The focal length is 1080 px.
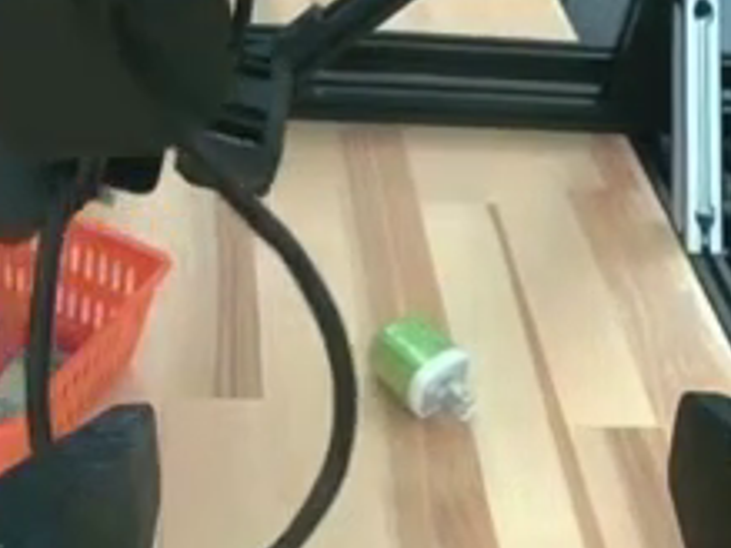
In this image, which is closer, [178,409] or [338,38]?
[178,409]

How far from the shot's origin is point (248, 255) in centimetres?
54.3

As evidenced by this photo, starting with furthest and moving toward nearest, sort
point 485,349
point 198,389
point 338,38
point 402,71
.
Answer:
point 402,71 → point 338,38 → point 485,349 → point 198,389

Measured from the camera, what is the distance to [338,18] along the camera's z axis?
60.5 centimetres

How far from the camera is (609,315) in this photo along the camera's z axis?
1.786 ft

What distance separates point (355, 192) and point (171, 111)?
13.87 inches

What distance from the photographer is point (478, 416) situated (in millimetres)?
484

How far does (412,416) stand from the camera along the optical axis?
47.9 centimetres

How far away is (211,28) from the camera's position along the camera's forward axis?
23.1 centimetres

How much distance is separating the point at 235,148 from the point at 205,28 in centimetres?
10.8

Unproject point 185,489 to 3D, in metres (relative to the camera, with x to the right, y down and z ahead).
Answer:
(-0.073, 0.086, 0.433)

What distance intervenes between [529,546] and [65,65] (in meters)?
0.290

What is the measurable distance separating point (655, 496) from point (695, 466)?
0.379m

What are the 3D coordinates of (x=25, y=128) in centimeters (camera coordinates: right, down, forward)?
(-7.5, -3.2, 23.4)

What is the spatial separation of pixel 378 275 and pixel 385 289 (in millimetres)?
11

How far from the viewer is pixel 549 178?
0.629 meters

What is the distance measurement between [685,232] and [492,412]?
18.5cm

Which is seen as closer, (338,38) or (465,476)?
(465,476)

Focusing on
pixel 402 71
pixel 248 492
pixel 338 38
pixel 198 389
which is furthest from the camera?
pixel 402 71

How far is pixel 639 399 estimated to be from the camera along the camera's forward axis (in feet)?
1.656

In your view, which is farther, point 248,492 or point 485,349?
point 485,349

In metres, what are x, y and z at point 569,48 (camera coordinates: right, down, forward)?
(0.131, -0.145, 0.699)

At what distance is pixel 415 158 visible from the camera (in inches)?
24.65
